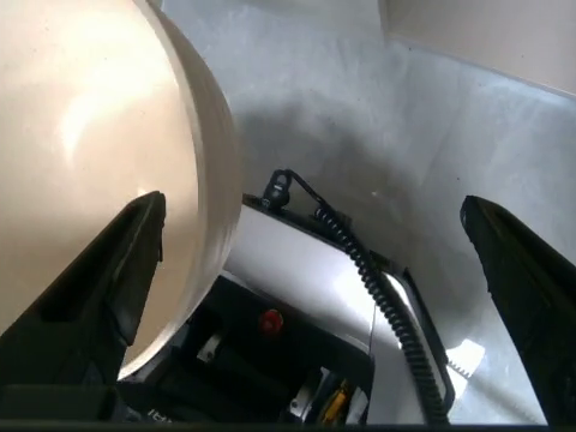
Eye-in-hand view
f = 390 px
(1) In three-dimensional space, how far apart are pixel (363, 232) and pixel (474, 133)?
Solution: Just about 23.0 cm.
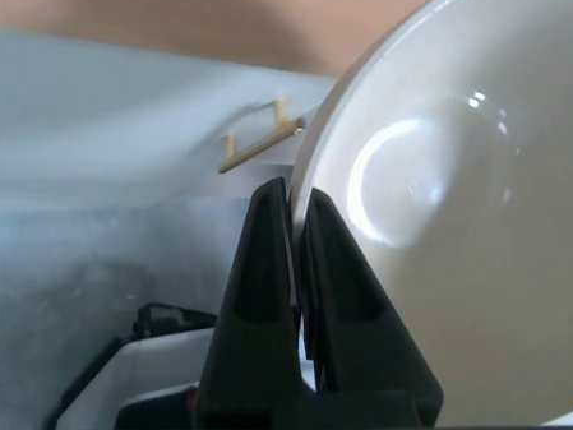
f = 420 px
(2) In three-dimensional space, how far apart are the bowl at pixel (491, 186) and pixel (357, 192)?
Solution: Just about 6.2 cm.
